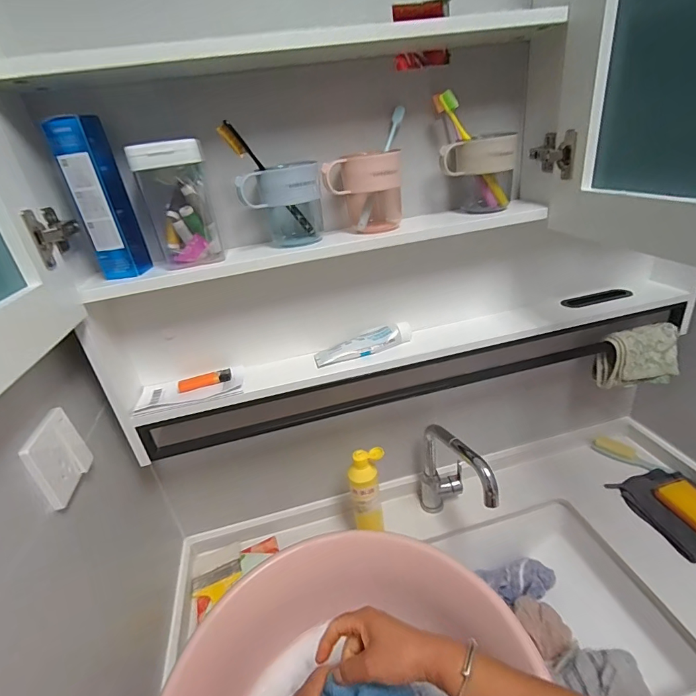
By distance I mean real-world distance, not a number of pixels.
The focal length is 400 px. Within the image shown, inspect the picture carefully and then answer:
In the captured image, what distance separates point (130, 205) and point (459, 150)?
459 millimetres

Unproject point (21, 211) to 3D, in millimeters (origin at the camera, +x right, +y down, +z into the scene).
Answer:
(-333, -139, 407)

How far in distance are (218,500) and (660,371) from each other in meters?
0.879

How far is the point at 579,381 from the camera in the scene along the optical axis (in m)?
0.936

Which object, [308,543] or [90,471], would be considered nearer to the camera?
[90,471]

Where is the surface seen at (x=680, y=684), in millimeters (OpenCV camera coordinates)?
(501, 507, 601)

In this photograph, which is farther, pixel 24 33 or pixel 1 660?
pixel 24 33

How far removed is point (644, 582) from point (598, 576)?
0.303 ft

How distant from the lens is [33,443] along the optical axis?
1.389ft

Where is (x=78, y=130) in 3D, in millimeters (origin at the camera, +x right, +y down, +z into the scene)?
(-299, -242, 445)

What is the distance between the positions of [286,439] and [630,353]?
680 millimetres

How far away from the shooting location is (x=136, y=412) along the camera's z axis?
586mm

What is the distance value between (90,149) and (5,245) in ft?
0.466

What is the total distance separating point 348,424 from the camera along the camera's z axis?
0.865 m

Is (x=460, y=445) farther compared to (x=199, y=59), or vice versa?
(x=460, y=445)

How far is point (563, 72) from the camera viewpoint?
507 mm

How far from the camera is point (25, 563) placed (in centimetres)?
39.0

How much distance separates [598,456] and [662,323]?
0.332 m

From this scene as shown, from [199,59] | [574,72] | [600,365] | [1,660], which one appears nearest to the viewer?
[1,660]

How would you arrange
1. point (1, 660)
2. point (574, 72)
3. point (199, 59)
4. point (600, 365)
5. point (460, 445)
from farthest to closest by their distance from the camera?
point (600, 365), point (460, 445), point (199, 59), point (574, 72), point (1, 660)

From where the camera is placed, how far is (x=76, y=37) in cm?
65.6

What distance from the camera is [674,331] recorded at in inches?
28.65

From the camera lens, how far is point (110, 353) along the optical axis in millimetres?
556
